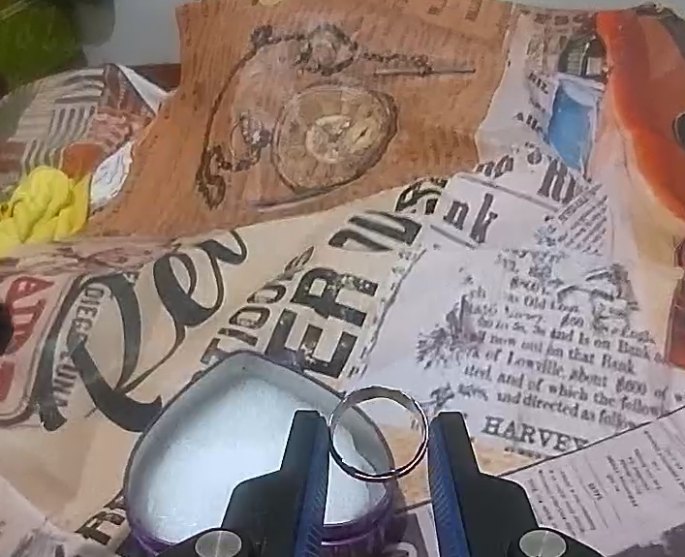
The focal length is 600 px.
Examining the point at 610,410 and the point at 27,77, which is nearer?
the point at 610,410

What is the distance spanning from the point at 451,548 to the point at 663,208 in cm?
48.6

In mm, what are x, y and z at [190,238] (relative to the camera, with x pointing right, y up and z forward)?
(-141, 37, 544)

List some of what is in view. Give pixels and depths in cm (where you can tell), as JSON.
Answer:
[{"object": "tin", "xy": [156, 455], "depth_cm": 21.7}, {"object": "newspaper-print bedspread", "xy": [678, 515], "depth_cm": 20.2}, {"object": "large thin silver ring", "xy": [358, 468]}]

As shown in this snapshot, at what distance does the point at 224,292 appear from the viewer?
0.367 m

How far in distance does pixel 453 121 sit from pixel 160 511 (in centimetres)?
42.2

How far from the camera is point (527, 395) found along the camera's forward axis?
0.868ft

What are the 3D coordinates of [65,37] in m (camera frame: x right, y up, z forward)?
(-0.845, 0.730, 1.574)

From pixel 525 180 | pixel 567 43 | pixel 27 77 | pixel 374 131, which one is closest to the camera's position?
pixel 525 180

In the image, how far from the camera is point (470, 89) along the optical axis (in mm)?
550

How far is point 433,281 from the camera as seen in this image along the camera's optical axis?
0.321m

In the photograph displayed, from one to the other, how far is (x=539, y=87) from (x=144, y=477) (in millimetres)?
527

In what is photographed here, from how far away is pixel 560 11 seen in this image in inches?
28.61

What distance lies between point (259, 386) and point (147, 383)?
0.077 metres

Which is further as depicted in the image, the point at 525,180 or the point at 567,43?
the point at 567,43

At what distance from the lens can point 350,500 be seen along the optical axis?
20.9 centimetres

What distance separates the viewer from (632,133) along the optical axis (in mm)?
550

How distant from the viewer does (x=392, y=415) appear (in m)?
0.266
